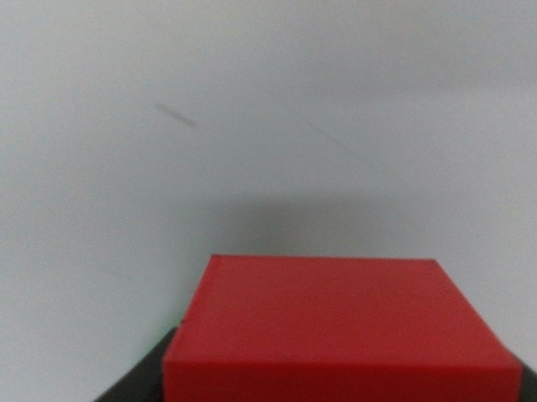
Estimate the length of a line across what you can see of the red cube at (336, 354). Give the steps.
Physical size: about 5.4 cm
Edges: (166, 354), (512, 354)
Apparent size = 512 - 166 = 346 px
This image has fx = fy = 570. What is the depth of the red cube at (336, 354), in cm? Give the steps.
Distance = focal length * physical size / apparent size = 570 * 5.4 / 346 = 8.9 cm
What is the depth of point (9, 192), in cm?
19.9
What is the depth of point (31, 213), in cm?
20.0
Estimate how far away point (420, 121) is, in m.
0.20
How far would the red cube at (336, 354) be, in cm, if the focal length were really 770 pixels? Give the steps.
Distance = focal length * physical size / apparent size = 770 * 5.4 / 346 = 12.0 cm
